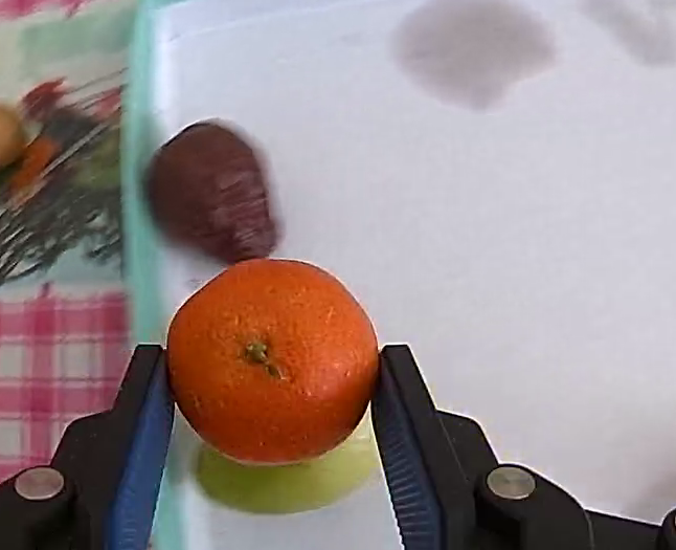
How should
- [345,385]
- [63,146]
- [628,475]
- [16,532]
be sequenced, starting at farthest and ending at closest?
[63,146], [628,475], [345,385], [16,532]

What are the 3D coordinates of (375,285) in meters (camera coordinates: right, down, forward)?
(0.011, 0.003, 0.192)

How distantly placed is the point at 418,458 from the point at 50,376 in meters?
0.149

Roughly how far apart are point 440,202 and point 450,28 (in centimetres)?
6.8

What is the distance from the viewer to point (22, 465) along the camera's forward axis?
0.184 metres

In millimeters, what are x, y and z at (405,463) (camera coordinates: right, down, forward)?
(10, 28, 93)

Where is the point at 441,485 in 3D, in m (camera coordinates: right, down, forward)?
(0.014, 0.027, 0.079)

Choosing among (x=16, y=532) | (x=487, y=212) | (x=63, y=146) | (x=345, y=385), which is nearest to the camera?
(x=16, y=532)

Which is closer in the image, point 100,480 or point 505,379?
point 100,480

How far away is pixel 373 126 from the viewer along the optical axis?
0.206 metres

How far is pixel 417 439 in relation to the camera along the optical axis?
88mm

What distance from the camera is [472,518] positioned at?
75 millimetres

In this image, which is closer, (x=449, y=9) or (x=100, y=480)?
(x=100, y=480)

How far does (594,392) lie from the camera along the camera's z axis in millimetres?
179

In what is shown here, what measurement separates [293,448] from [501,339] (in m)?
0.095

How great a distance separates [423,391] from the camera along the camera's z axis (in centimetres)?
10.0

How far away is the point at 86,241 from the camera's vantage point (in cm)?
20.6

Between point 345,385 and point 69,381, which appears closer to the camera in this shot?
point 345,385

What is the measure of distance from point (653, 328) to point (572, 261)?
0.034 m

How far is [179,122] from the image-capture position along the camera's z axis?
0.209 metres

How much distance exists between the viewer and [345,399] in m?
0.107

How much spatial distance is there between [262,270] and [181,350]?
20mm

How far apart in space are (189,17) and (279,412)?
16.4 cm
